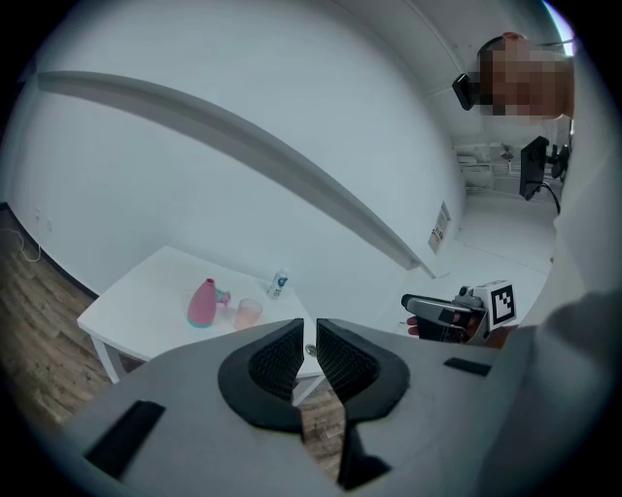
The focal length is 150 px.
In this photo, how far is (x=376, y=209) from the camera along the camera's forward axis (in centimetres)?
94.2

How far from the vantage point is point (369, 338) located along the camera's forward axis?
72 millimetres

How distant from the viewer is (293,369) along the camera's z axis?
91mm

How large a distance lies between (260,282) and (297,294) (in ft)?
1.06

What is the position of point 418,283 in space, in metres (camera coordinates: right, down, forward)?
(1.378, 0.458, 1.638)

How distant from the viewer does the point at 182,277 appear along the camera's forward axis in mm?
485

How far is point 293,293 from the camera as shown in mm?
930

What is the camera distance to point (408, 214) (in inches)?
43.35

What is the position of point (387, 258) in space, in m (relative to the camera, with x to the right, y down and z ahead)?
(0.745, 0.099, 1.362)

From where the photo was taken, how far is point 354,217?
1077 millimetres

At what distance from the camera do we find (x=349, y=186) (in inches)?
32.15

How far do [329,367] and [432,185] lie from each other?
178.3 centimetres

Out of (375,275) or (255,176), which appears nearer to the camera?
(255,176)

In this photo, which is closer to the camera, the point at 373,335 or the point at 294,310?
the point at 373,335

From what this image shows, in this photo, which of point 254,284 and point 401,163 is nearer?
point 254,284

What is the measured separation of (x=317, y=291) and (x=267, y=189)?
0.81 meters

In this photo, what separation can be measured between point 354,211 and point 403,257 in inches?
35.79
